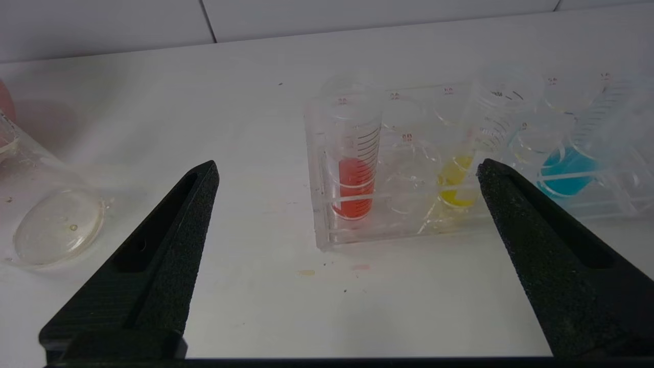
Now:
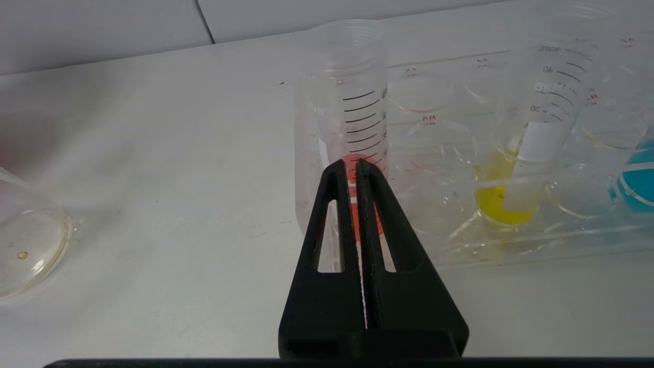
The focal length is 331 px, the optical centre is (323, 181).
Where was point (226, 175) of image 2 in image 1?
[236, 163]
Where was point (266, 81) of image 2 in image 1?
[266, 81]
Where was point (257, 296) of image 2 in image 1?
[270, 259]
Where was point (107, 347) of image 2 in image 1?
hidden
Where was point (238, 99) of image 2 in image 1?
[242, 96]
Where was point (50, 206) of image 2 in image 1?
[81, 187]
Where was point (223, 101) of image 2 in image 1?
[229, 98]
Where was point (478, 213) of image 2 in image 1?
[438, 199]
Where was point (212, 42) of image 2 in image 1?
[214, 41]
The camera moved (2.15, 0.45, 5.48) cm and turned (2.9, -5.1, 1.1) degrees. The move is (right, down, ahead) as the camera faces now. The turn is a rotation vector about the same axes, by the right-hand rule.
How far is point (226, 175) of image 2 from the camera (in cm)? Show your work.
Match in image 1: (236, 163)
Lens distortion: small
Without the rotation = (236, 163) rotated by (-2.9, 5.1, -1.1) degrees = (267, 181)
Disparity in x = 267 − 226 = 41 px
Pixels from centre = 267 − 323 = -56 px
Depth = (focal length × move right − pixels from centre × move ahead) / disparity = (331 × 2.15 − (-56) × 5.48) / 41 = (711.65 − (-306.88)) / 41 = 1018.53 / 41 = 24.8 cm
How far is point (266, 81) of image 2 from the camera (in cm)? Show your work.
Match in image 1: (266, 81)
Lens distortion: small
Without the rotation = (266, 81) rotated by (-2.9, 5.1, -1.1) degrees = (295, 101)
Disparity in x = 295 − 266 = 29 px
Pixels from centre = 295 − 323 = -28 px
Depth = (focal length × move right − pixels from centre × move ahead) / disparity = (331 × 2.15 − (-28) × 5.48) / 29 = (711.65 − (-153.44)) / 29 = 865.09 / 29 = 29.8 cm
